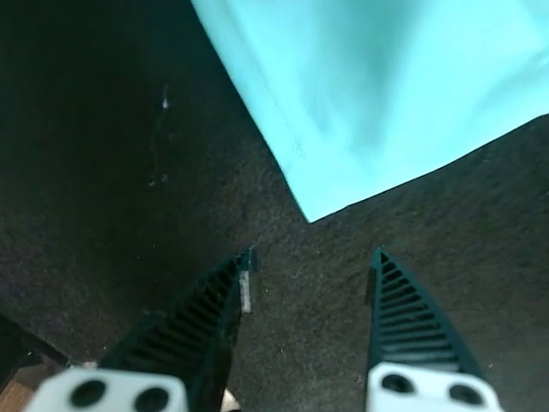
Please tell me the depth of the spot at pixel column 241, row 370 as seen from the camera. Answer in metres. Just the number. 0.225
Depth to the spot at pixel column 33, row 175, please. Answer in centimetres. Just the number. 17.4
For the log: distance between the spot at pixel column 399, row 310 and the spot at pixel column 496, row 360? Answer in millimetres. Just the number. 148
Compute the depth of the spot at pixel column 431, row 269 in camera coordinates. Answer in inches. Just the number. 7.3
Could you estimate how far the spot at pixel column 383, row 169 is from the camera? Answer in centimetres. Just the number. 16.2
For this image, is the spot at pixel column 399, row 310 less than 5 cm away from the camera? no
